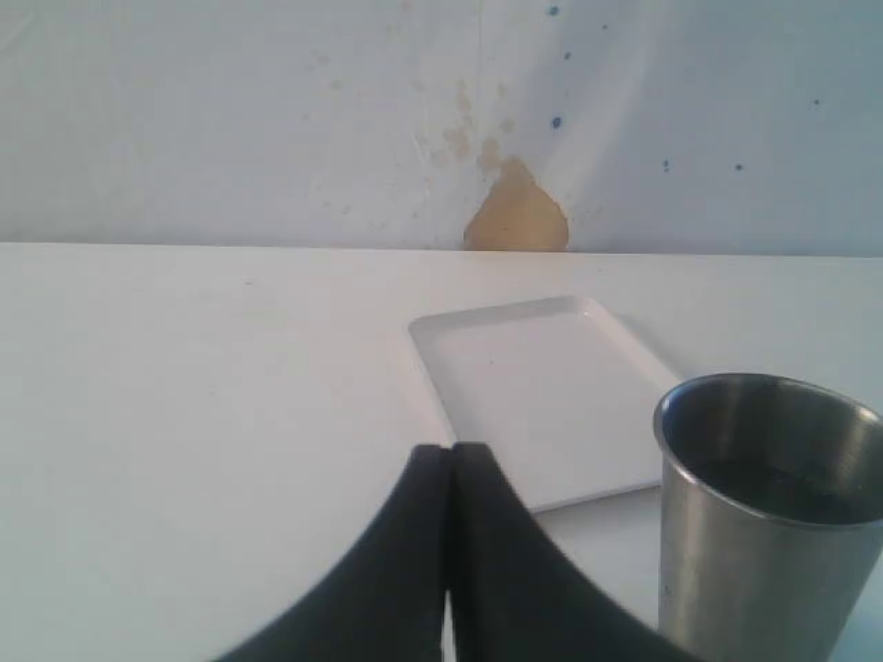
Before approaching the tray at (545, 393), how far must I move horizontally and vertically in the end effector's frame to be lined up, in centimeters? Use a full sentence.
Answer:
The sideways and vertical offset from the gripper's axis to the tray at (545, 393) is 7.8 cm right and 17.4 cm down.
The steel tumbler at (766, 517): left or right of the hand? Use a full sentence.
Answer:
With the gripper as reference, the steel tumbler at (766, 517) sits to the right.
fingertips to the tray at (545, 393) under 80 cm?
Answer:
yes
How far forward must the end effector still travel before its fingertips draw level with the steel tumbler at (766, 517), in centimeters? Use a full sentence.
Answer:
The forward offset of the steel tumbler at (766, 517) from the gripper's fingertips along the tool axis is 7.7 cm.
